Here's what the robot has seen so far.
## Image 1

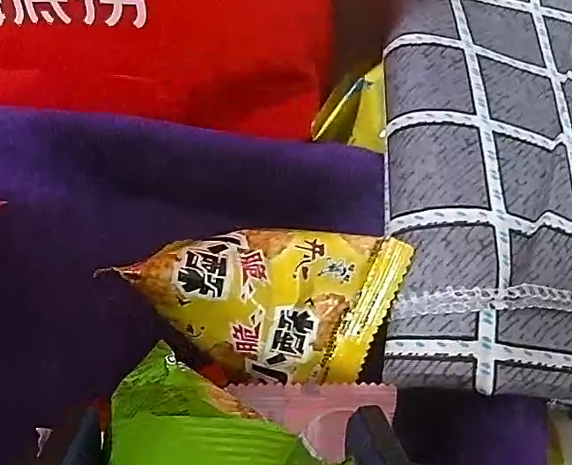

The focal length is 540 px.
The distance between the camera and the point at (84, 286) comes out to 20.3 cm.
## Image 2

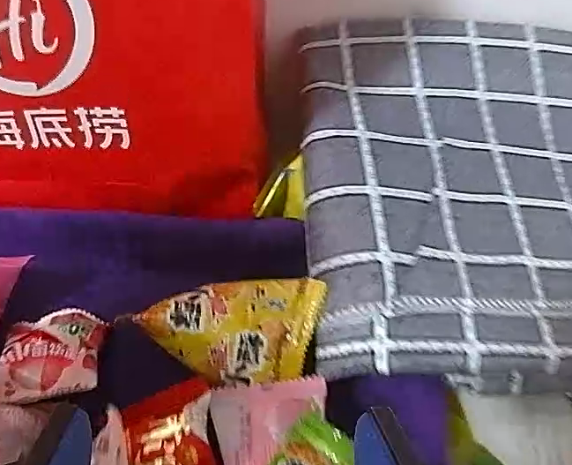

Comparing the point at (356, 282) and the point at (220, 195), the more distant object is the point at (220, 195).
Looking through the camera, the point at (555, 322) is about 24.3 cm away.
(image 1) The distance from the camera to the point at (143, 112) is 22.2 cm.
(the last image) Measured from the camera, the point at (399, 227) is 26.5 cm away.
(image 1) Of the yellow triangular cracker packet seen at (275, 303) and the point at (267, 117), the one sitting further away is the point at (267, 117).
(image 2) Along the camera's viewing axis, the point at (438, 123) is 31.1 cm out.
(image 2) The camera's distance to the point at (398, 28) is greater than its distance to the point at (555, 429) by 8.0 cm.
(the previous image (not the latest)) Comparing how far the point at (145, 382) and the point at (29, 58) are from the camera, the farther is the point at (29, 58).
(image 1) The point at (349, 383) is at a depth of 15.9 cm.
